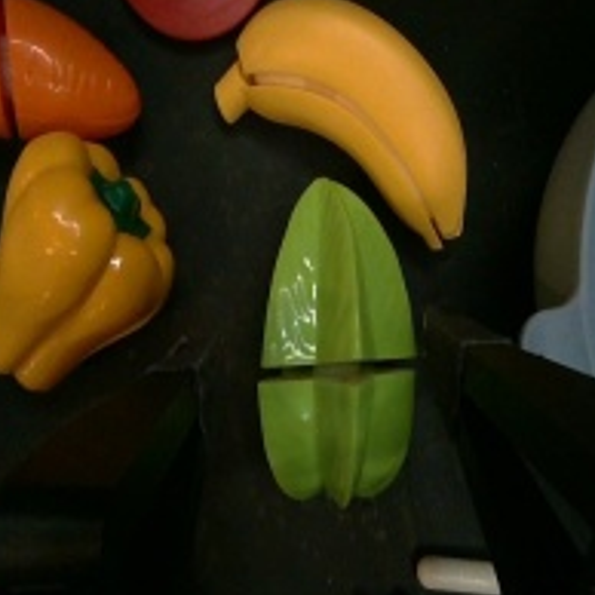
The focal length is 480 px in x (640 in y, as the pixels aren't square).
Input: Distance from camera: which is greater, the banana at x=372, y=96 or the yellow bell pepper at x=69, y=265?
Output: The banana
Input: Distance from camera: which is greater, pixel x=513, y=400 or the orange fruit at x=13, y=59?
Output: The orange fruit at x=13, y=59
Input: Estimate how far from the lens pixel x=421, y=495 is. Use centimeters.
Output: Approximately 17.5cm
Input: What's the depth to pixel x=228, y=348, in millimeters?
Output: Approximately 171mm
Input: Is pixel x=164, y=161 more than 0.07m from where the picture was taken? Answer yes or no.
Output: Yes
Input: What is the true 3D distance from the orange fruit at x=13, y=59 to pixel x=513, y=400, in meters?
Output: Approximately 0.147m
